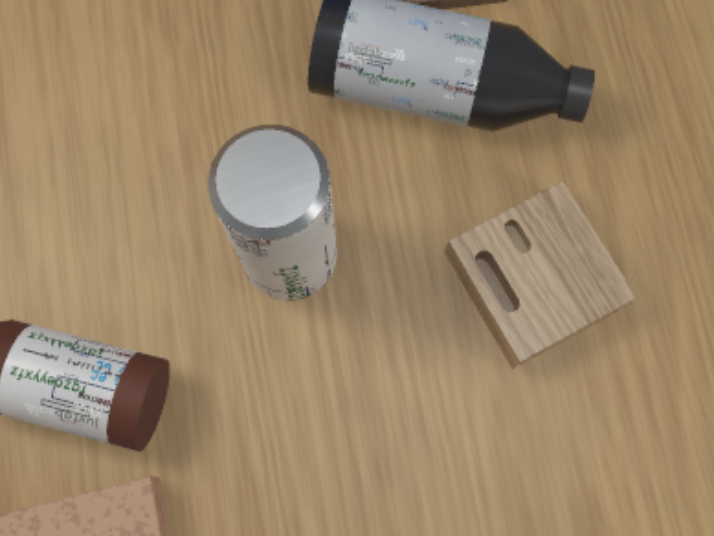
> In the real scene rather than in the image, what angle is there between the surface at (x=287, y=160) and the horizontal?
0°
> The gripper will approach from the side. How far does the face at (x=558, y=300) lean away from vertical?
90°
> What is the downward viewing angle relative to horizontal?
76°
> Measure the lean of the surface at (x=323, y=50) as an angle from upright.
54°
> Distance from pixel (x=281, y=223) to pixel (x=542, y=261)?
7 inches
